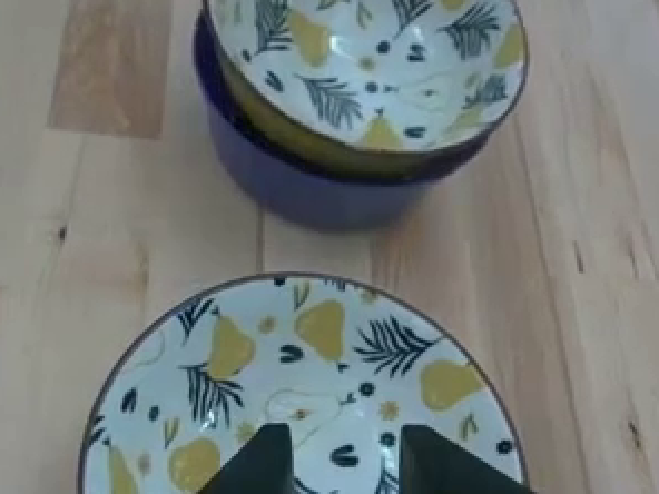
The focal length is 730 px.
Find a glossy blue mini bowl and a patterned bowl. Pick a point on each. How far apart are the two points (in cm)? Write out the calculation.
Glossy blue mini bowl: at (326, 201), depth ≈ 27.3 cm
Patterned bowl: at (359, 7), depth ≈ 29.6 cm
Difference in the image plane ≈ 8.5 cm
Depth difference = 29.6 - 27.3 = 2.3 cm
Straight-line distance = sqrt(difference in the image plane^2 + depth difference^2) = sqrt(8.5^2 + 2.3^2) = 8.8 cm
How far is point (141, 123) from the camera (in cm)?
30.5
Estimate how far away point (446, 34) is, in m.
0.288
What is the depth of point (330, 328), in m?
0.227
